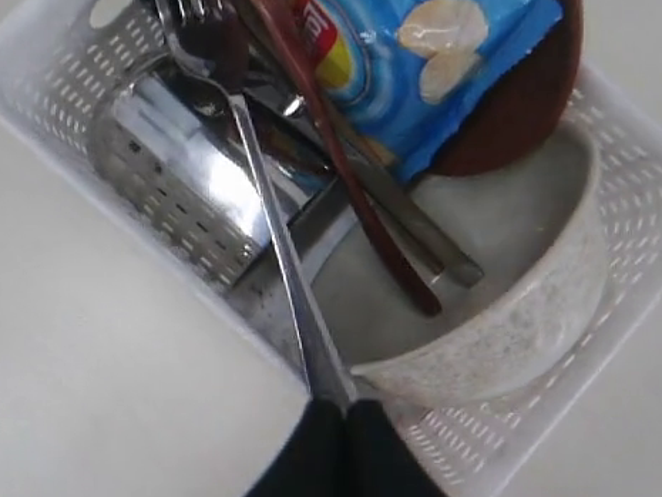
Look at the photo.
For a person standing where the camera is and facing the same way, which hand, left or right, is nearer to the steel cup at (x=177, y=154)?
left

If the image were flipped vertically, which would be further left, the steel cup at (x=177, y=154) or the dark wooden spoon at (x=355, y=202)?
the steel cup

